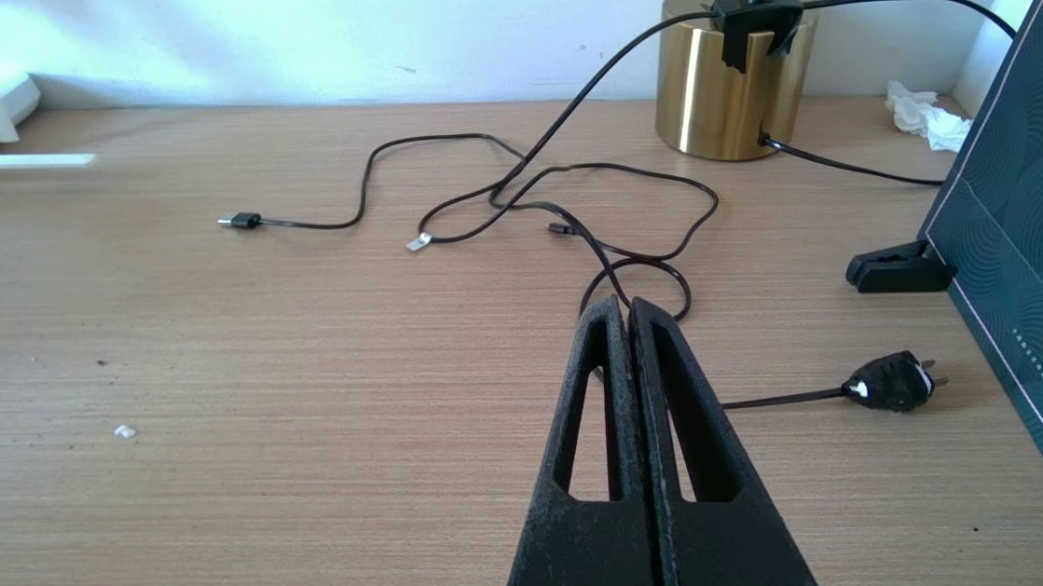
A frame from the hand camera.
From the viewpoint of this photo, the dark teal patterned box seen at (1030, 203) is 32 centimetres away.
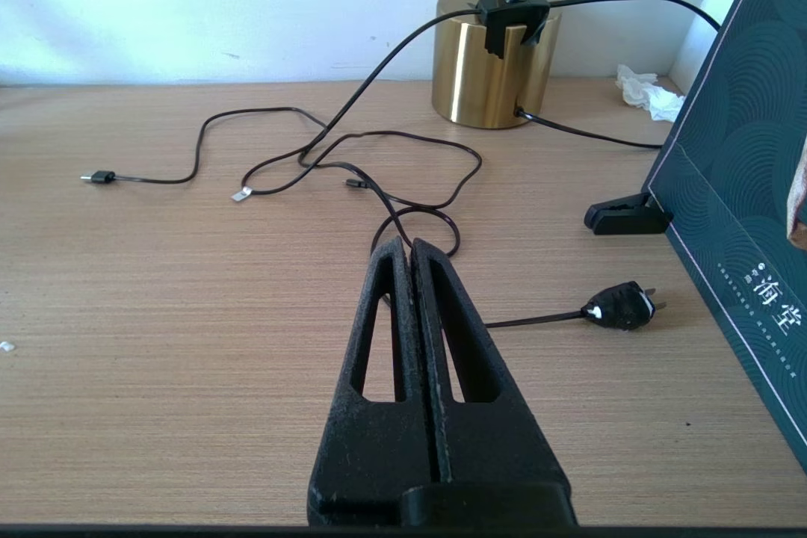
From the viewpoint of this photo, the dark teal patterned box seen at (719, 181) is 33 centimetres away.
